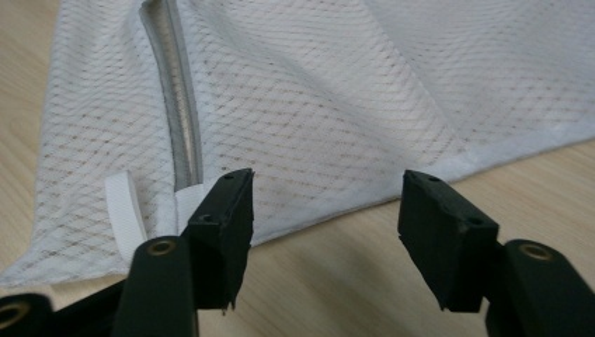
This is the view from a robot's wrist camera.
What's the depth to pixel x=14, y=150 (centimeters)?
15.3 cm
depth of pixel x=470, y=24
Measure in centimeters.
18.4 cm
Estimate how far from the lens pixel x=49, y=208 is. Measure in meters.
0.138 m
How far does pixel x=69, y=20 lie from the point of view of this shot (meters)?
0.196 m
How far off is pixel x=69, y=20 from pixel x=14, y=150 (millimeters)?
97 mm
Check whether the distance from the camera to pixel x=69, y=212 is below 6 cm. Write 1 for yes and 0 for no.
0
